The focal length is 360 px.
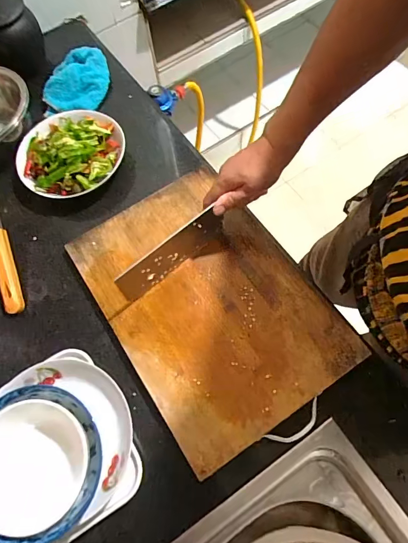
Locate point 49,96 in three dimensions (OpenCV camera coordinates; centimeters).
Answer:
(-28.9, -32.9, 67.3)

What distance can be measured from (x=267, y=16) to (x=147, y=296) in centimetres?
102.4

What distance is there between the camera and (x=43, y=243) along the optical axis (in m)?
0.580

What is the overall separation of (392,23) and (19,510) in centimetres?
59.2

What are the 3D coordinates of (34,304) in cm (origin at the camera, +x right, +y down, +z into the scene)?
(-25.1, 4.9, 53.3)

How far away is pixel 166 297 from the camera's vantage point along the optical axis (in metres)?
0.509

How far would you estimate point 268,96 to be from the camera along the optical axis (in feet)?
4.890

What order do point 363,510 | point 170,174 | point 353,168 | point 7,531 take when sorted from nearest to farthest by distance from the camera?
point 7,531, point 363,510, point 170,174, point 353,168

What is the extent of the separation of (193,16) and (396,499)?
1142 mm

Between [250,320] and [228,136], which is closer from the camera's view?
[250,320]

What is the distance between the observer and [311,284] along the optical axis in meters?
0.509

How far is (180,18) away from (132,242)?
0.747m

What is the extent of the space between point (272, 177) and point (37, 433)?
41.0cm

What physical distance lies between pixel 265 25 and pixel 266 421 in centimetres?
115.8

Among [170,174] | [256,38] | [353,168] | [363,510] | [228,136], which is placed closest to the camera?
[363,510]

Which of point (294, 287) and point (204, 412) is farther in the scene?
point (294, 287)

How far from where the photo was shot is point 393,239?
13.72 inches

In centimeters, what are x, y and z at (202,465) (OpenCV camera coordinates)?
(-0.2, 22.8, 42.3)

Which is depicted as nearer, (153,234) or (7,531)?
(7,531)

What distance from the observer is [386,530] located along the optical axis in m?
0.410

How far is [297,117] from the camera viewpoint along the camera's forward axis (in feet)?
1.359

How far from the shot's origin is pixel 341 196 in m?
1.794

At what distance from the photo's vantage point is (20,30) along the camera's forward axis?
0.684 meters
